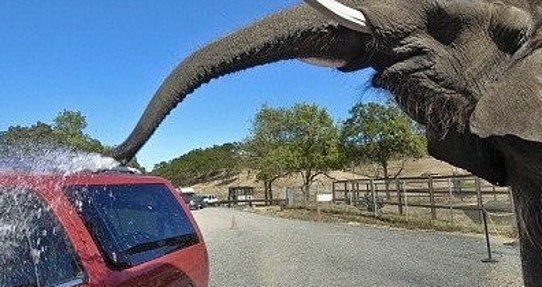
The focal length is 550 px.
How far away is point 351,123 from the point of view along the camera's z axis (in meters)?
39.5

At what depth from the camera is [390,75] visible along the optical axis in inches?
98.0

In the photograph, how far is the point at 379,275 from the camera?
30.5ft

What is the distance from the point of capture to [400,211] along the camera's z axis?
74.5 feet

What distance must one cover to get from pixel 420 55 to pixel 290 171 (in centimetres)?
4290

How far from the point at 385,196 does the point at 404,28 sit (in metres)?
24.2

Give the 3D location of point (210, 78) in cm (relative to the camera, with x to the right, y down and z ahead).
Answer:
(-27, -29, 249)

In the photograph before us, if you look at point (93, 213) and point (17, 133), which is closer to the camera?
point (93, 213)

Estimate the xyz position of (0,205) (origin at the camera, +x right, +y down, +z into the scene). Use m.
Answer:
(-1.38, 0.32, 2.87)

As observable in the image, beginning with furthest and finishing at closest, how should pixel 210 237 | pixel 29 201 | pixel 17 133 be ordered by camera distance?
pixel 210 237, pixel 17 133, pixel 29 201

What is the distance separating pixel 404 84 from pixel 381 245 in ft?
38.2

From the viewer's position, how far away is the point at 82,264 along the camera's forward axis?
10.8 ft

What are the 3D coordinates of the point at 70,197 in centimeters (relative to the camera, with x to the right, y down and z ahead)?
(-123, 33, 343)

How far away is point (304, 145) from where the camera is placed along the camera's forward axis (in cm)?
4358

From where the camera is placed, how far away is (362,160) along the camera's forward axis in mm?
39749

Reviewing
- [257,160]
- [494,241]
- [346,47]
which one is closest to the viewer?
[346,47]

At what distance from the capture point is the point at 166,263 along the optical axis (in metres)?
4.21

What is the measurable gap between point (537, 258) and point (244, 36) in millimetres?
2072

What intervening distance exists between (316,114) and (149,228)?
39.9 meters

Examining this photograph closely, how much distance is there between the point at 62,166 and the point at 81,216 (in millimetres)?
441

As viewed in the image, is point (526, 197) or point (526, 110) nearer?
point (526, 110)

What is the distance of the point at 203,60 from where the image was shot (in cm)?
249

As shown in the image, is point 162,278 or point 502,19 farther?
point 162,278
